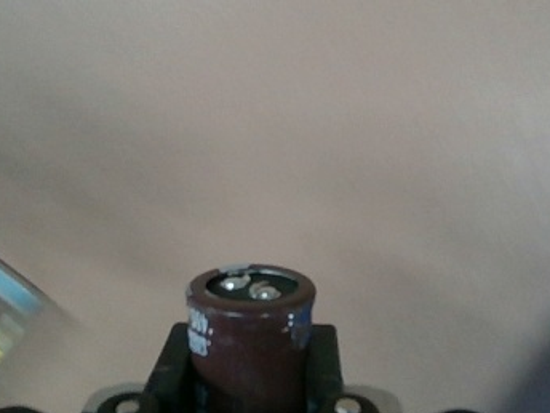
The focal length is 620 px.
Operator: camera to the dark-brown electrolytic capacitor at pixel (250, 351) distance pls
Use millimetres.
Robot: 137 millimetres.
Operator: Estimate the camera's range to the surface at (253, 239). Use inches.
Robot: 10.5 inches.
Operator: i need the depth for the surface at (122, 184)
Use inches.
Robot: 10.4 inches.
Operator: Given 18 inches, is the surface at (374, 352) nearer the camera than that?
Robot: Yep.
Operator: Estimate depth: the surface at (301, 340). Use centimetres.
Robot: 14.3 centimetres.
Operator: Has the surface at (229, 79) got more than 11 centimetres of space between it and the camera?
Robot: Yep.
